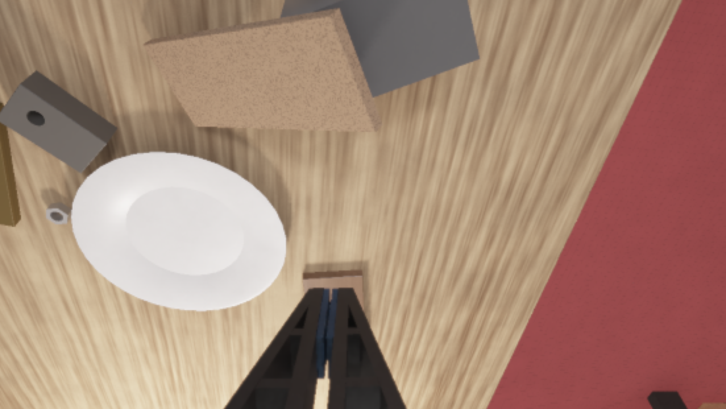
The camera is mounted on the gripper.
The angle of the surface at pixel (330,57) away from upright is 53°.
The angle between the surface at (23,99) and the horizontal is 0°.
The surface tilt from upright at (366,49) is 90°.
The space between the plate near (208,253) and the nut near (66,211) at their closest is 0.008m.
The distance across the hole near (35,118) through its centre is 0.011m.
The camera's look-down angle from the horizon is 54°.
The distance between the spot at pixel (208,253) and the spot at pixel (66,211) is 0.119m.
